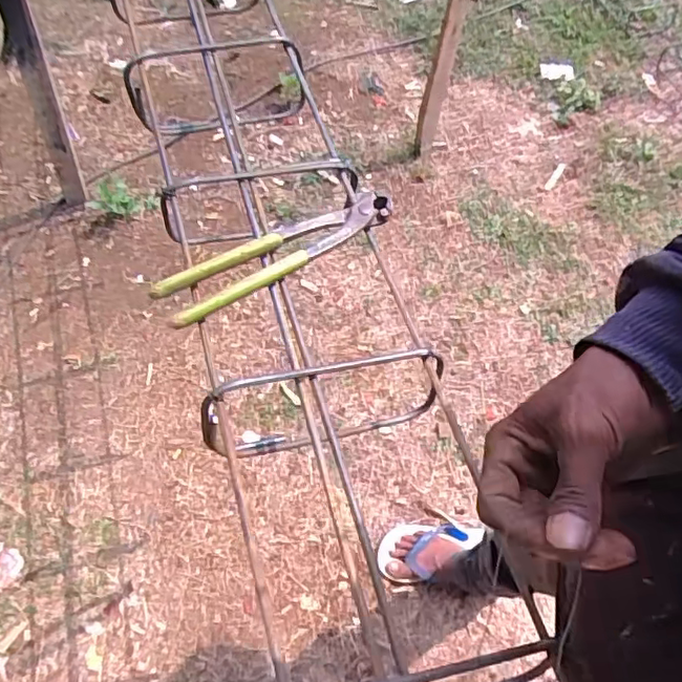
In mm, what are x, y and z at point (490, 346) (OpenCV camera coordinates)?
(362, 14, 1504)

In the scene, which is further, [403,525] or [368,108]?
[368,108]

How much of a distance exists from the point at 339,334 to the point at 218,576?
1.938 feet

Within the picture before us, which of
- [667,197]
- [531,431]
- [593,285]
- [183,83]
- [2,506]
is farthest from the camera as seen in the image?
[183,83]

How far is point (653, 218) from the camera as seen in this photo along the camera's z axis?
173.8 centimetres

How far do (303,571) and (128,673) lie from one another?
35.7 centimetres

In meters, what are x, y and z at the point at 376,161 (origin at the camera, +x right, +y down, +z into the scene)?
(0.102, -0.523, 1.808)

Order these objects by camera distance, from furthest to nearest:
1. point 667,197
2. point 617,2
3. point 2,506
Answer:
point 617,2, point 667,197, point 2,506

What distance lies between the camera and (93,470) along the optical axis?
1295mm

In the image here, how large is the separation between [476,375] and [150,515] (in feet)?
2.562

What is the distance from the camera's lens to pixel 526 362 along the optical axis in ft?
4.818

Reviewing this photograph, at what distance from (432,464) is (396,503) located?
118mm

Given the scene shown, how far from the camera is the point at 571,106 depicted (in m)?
2.007

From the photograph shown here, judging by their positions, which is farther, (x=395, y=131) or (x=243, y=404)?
(x=395, y=131)

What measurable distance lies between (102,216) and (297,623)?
111.3cm

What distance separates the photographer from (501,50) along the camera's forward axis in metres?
2.161

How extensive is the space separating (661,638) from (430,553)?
0.876m

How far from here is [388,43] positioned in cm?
214.8

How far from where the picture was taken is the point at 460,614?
1176 mm

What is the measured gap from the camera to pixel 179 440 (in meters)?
1.336

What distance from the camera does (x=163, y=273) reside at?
1.581m

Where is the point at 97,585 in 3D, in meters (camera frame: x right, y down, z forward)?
(-0.468, 0.470, 1.192)

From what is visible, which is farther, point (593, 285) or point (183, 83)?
point (183, 83)
